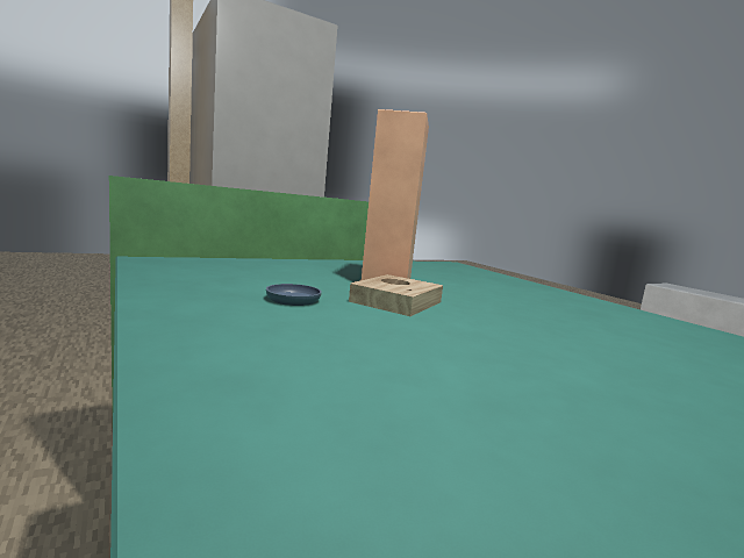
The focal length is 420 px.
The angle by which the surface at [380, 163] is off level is 90 degrees.
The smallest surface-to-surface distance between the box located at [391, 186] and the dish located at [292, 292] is 106 mm.
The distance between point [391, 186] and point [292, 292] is 199 mm.
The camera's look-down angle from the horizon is 11 degrees.
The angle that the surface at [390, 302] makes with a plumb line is 0 degrees.
